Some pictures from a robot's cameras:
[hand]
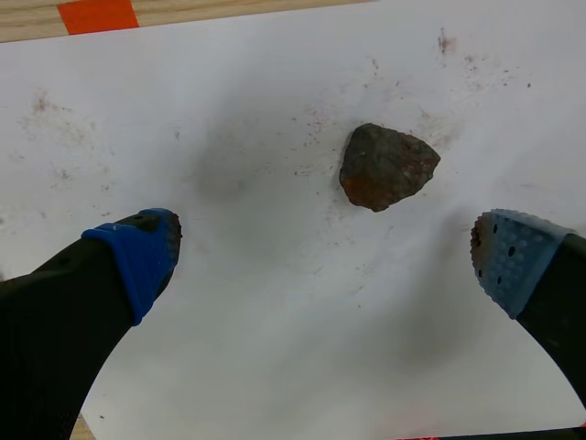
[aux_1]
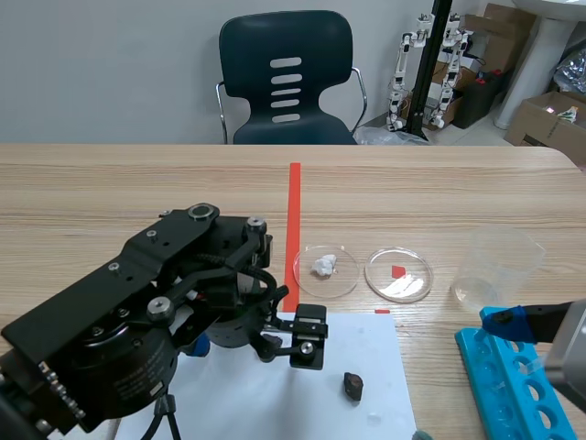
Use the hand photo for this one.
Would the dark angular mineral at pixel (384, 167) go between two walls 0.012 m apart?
No.

